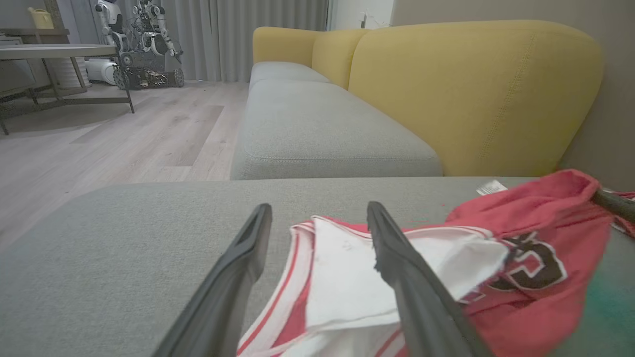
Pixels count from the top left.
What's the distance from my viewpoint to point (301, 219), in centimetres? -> 29.8 cm
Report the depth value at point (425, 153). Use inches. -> 26.0 in
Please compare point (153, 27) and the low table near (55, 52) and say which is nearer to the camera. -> the low table near (55, 52)
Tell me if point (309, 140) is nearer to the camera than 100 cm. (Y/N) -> Y
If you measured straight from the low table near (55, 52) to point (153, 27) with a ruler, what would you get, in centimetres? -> 163.0 cm
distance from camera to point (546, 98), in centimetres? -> 53.6 cm
